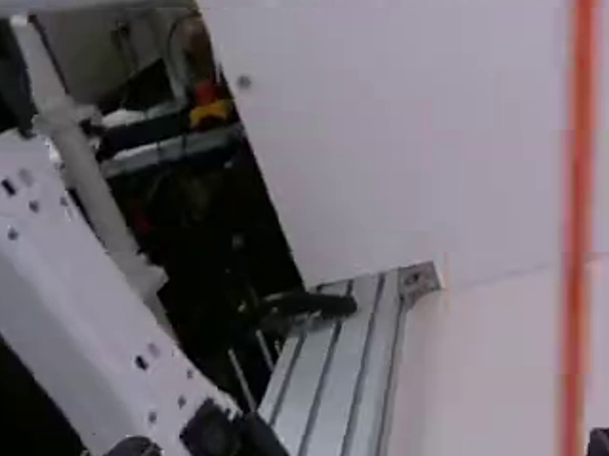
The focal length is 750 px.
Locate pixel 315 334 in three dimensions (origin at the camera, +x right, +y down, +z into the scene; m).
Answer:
(0.014, 0.113, 0.805)

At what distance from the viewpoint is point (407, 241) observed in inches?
33.69

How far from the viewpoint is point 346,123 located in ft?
2.667

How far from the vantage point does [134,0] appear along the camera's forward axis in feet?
0.852

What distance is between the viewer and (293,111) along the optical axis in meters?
0.821

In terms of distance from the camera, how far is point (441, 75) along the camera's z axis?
0.769 meters

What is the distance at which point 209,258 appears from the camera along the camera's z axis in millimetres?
1915

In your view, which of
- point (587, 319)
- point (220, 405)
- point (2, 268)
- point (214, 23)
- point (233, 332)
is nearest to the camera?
point (2, 268)

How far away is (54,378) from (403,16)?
0.524 m

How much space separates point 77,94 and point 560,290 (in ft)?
3.959

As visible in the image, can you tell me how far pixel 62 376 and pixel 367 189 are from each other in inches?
20.33

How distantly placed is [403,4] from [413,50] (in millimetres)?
48

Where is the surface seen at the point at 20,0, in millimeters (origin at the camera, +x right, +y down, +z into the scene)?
(-102, -82, 277)

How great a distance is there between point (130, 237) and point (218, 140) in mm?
607

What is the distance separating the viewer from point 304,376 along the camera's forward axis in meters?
0.739

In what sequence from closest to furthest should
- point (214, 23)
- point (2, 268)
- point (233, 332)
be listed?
1. point (2, 268)
2. point (214, 23)
3. point (233, 332)

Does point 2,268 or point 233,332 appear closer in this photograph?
point 2,268

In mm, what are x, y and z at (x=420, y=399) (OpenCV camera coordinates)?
(109, 159, 696)

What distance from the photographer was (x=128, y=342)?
0.377m

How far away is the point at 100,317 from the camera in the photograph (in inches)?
14.54

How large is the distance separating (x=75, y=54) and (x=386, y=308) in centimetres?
114.7

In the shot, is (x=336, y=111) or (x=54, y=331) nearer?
(x=54, y=331)
